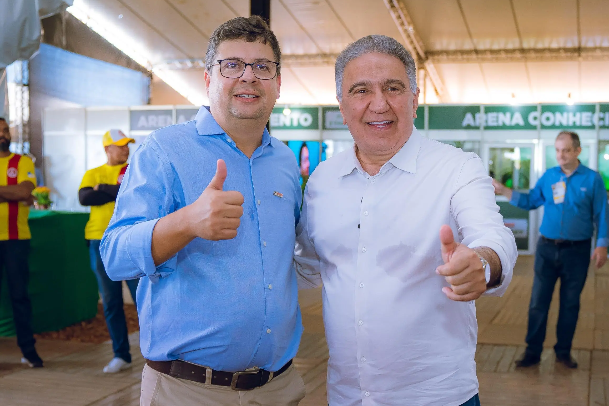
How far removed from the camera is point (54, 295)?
611cm

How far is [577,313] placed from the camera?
511 cm

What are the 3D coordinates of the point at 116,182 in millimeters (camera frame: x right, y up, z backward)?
(-1518, 168, -4923)

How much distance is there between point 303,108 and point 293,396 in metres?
13.7

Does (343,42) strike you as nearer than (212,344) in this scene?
No

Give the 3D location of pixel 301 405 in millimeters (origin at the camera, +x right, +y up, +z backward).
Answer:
(-19, -1353, -4065)

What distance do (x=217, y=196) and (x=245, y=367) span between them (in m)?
0.56

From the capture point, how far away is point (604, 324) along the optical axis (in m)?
6.57

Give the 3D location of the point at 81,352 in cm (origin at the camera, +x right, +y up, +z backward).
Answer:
(-197, -132, -539)

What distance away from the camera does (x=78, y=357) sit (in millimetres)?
5210

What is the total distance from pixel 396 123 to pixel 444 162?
183 mm

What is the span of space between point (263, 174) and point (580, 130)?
43.8 ft

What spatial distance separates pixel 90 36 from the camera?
17.8 m

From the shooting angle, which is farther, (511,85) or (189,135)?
(511,85)

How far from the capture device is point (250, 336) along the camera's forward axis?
1.74m

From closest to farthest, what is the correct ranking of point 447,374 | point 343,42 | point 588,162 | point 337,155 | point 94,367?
point 447,374
point 337,155
point 94,367
point 588,162
point 343,42

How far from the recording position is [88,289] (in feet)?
21.8

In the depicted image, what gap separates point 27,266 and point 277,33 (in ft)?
39.9

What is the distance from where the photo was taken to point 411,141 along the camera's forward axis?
1793 mm

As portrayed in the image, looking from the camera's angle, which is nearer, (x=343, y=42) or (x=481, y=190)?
(x=481, y=190)

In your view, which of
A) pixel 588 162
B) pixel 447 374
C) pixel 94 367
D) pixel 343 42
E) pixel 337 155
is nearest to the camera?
pixel 447 374

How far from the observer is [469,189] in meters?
1.67

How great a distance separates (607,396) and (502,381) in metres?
0.71
